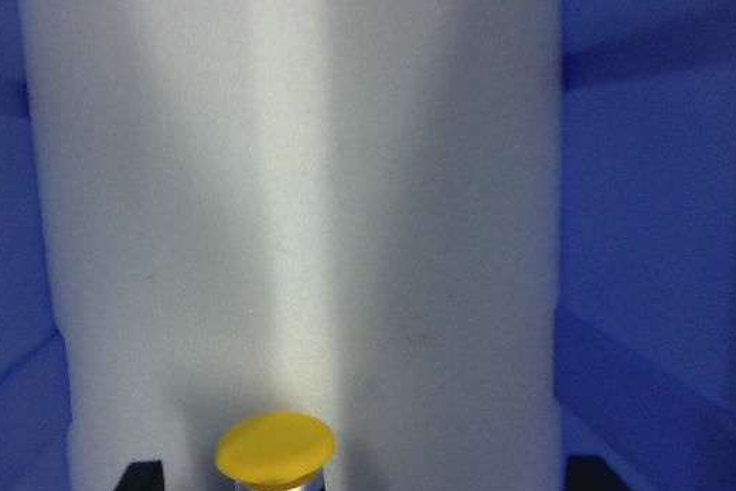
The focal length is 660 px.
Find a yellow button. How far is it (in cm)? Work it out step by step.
Position in the image: (276, 449)
Edge pixels: (217, 449), (333, 449)
Apparent size = 333 - 217 = 116 px
Physical size ≈ 3.8 cm
Distance from the camera = focal length * physical size / apparent size = 660 * 3.8 / 116 = 21.6 cm
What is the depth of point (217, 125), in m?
0.217
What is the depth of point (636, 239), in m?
0.180
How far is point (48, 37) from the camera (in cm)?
21.1
